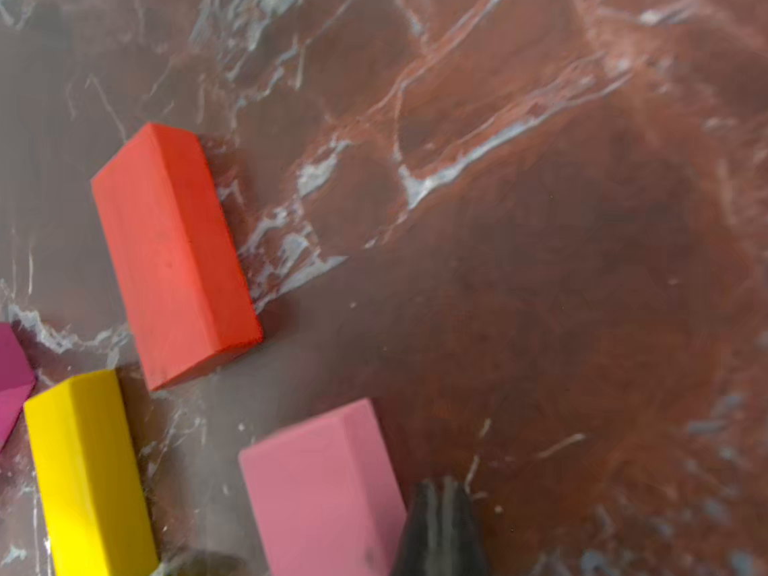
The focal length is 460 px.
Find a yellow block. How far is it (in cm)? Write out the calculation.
Position in the image: (85, 460)
Edge pixels: (42, 498), (139, 477)
Size in the image = √((139 - 42)² + (498 - 477)²) = 99 px
Actual size ≈ 3.0 cm
Depth = focal length · actual size / size in the image = 460 · 3.0 / 99 = 13.9 cm
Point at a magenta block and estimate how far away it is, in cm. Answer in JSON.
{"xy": [318, 471], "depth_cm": 9.6}
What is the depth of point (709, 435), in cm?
7.8
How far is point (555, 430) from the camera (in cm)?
8.9
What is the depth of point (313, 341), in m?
0.11
